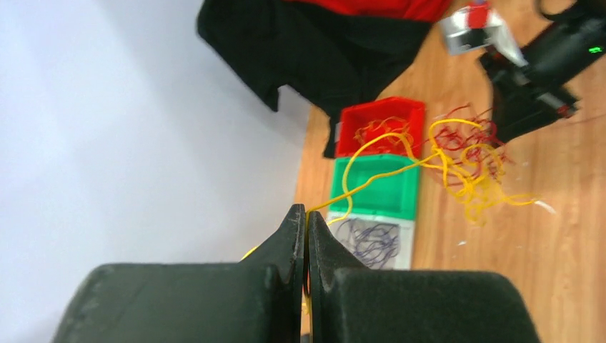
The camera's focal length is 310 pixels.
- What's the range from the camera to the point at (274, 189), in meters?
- Around 0.860 meters.
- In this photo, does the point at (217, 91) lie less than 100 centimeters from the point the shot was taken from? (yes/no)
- yes
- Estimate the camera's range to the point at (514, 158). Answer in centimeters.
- Roughly 51.3 centimeters from the viewpoint.
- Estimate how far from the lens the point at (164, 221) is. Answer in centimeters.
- Close to 66.8 centimeters.
